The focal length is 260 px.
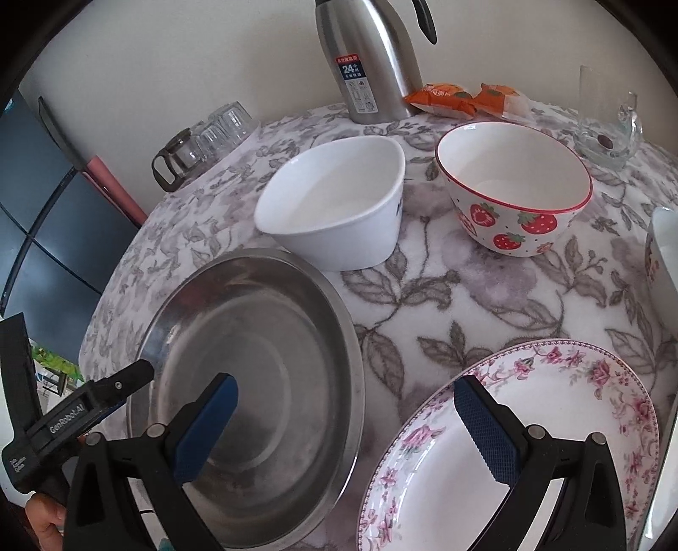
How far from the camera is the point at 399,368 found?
0.15 meters

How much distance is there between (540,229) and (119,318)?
1.745 ft

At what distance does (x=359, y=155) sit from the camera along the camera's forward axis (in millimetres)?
191

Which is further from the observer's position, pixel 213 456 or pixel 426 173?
pixel 426 173

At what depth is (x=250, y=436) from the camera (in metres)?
0.16

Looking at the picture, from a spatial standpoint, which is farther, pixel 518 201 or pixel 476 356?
pixel 518 201

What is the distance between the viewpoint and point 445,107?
0.828 ft

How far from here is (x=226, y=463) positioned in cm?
15.1

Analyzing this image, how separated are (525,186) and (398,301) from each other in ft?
0.52

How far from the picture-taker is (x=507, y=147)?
0.16 metres

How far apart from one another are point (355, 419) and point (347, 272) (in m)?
0.12

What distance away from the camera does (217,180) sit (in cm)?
40.7

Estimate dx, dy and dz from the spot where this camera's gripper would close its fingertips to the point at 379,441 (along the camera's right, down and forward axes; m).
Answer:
(0.019, 0.045, 0.002)

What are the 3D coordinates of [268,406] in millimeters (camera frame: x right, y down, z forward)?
(-53, 75, 165)

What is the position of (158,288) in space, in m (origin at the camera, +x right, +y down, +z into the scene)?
(-0.259, -0.014, 0.297)

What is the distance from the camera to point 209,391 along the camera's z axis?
0.279 feet

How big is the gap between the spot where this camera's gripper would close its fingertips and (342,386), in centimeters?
2.5

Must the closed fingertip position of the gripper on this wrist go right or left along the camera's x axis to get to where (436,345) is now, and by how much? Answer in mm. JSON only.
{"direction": "right", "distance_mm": 55}

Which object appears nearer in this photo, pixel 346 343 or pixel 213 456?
pixel 346 343

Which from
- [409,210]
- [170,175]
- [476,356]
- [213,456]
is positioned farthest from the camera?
[170,175]

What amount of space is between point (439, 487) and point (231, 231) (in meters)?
0.31

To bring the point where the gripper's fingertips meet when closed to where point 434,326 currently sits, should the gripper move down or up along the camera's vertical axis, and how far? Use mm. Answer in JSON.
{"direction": "up", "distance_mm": 19}

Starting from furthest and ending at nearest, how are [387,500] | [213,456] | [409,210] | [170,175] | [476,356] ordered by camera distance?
[170,175]
[409,210]
[213,456]
[476,356]
[387,500]

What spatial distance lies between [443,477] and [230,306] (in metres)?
0.21

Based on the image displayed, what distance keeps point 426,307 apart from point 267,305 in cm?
12.5

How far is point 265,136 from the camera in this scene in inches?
17.50

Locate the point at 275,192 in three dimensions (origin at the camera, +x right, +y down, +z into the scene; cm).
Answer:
(-5.5, -8.6, 19.2)
